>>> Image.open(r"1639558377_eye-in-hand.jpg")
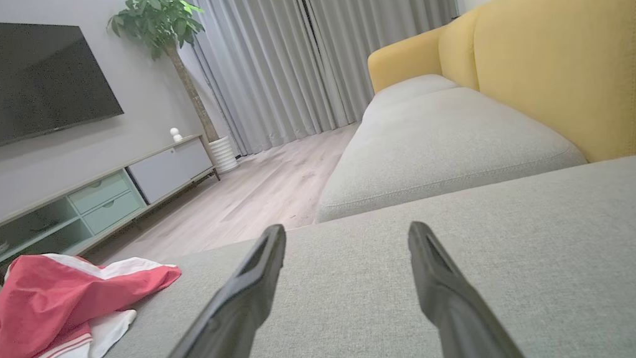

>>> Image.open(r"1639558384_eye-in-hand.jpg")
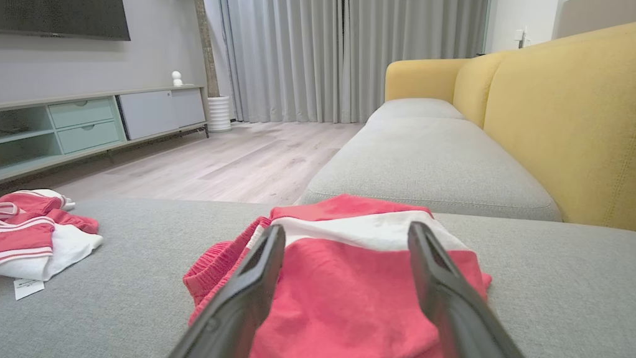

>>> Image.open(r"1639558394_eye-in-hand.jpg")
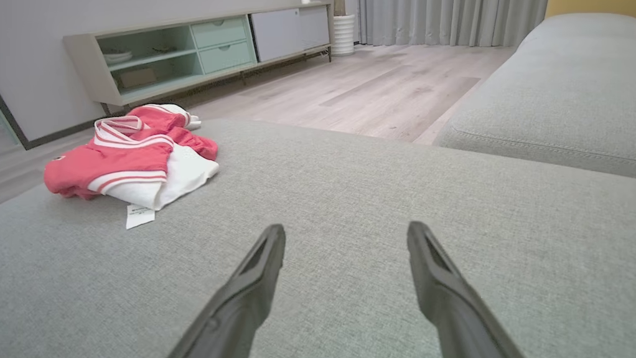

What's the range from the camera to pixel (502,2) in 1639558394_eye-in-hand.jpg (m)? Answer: About 2.9 m
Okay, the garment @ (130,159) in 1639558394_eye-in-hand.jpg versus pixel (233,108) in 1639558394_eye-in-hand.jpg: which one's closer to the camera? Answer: The garment @ (130,159) in 1639558394_eye-in-hand.jpg
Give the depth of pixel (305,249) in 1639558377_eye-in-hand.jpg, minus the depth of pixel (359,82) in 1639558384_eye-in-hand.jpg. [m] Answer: -3.2 m
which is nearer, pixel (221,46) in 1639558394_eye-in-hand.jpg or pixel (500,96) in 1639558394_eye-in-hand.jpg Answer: Pixel (500,96) in 1639558394_eye-in-hand.jpg
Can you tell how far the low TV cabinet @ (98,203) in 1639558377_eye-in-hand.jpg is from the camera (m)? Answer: About 2.1 m
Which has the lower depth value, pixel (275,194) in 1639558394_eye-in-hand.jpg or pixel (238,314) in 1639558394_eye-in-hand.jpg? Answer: Pixel (238,314) in 1639558394_eye-in-hand.jpg
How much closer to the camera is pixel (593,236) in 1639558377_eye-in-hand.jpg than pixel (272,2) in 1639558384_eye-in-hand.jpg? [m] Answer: 3.4 m
